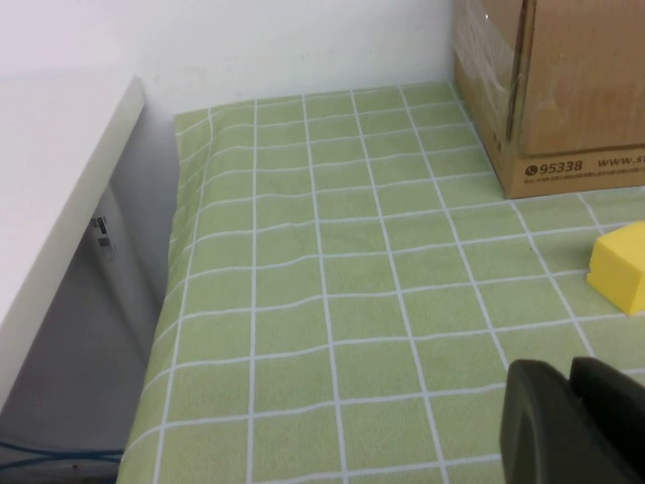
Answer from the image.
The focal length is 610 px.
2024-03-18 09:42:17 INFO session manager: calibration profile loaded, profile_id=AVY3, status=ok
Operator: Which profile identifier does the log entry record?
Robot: The profile identifier is AVY3.
Operator: I need to know: is the spot at [501, 342] nearer the camera than the spot at [207, 248] is? True or false?
Robot: true
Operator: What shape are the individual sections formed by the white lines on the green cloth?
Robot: The sections are roughly rectangular.
Operator: Can you tell how much farther the camera is from the spot at [95, 275] than from the spot at [50, 180]? Use mm.
Robot: 261
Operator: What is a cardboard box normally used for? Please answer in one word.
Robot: Packaging
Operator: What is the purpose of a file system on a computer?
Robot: A file system organises how data is stored and retrieved on a storage device.
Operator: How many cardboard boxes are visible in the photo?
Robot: There is one cardboard box visible.
